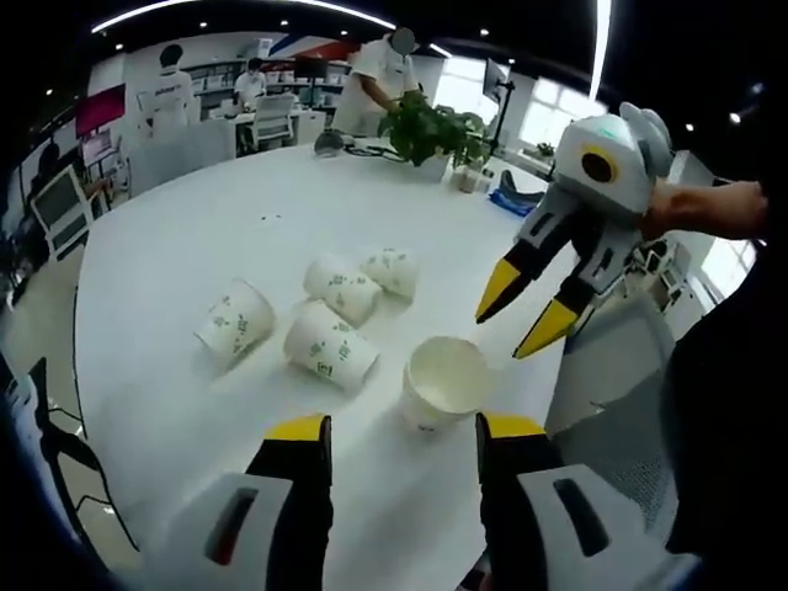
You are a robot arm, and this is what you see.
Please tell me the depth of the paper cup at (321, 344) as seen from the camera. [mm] It's 233 millimetres away.
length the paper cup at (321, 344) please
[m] I'd say 0.083 metres.
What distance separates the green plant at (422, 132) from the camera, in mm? About 662 millimetres from the camera.
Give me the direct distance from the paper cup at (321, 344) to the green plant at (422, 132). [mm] Roughly 695 millimetres in a straight line.
